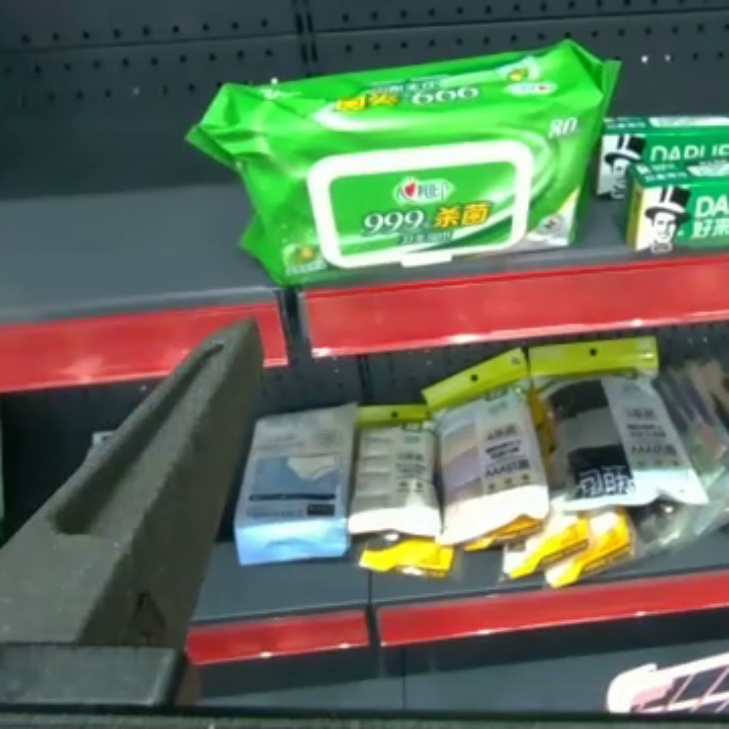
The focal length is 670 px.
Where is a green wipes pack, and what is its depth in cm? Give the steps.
Location: (412, 165)
Edges: (248, 187), (595, 141)
Span in the image = √((595 − 248)² + (187 − 141)²) = 350 px
Physical span ≈ 17.7 cm
Distance = focal length × physical span / span in the image = 670 × 17.7 / 350 = 33.9 cm
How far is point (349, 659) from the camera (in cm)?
77.0
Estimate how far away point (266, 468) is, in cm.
75.7
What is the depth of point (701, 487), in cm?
68.5
